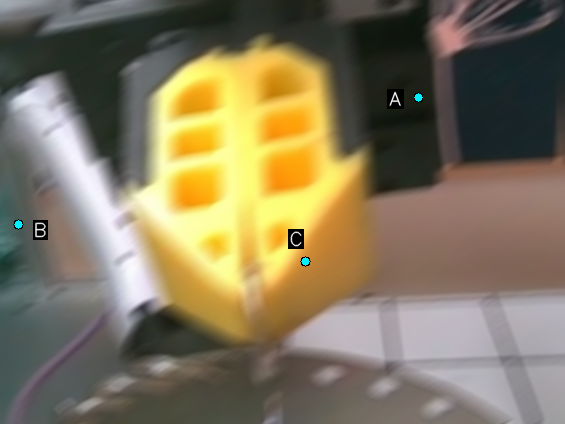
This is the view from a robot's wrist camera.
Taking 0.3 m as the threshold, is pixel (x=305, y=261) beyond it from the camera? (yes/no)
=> no
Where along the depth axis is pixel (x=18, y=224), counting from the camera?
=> approx. 0.772 m
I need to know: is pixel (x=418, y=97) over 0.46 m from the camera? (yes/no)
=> no
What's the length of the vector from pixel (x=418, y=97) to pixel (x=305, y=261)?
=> approx. 0.082 m
